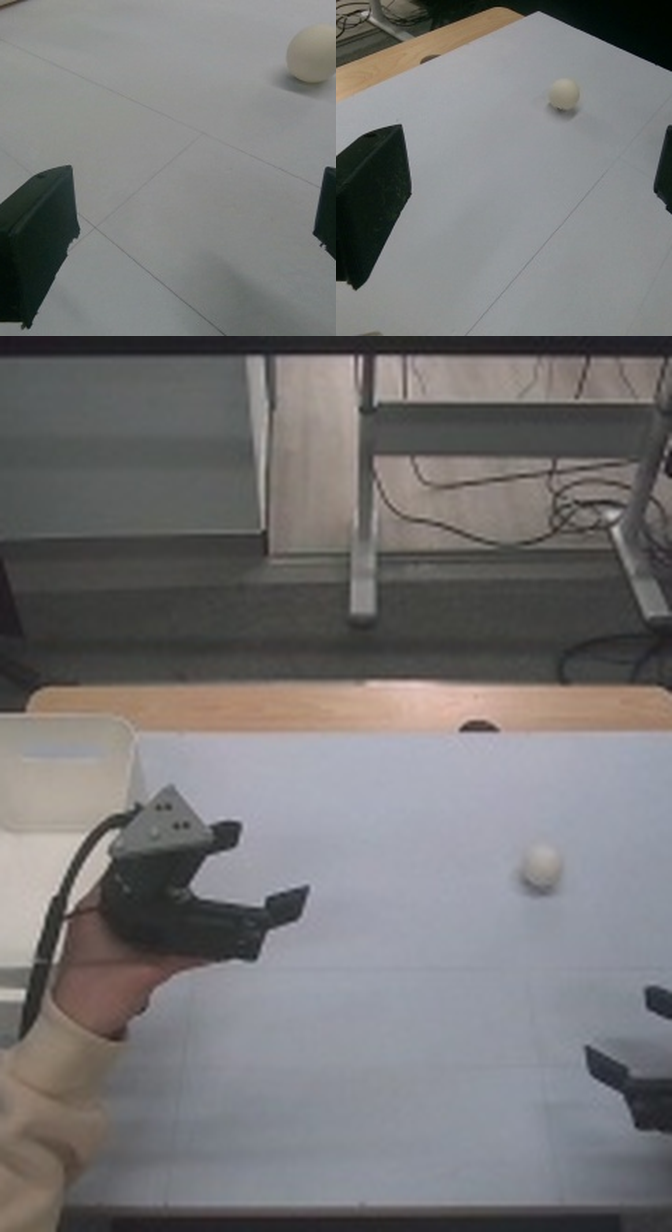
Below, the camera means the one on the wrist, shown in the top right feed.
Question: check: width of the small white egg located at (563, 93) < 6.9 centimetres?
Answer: Yes.

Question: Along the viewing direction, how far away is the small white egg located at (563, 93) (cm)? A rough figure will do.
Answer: 38 centimetres.

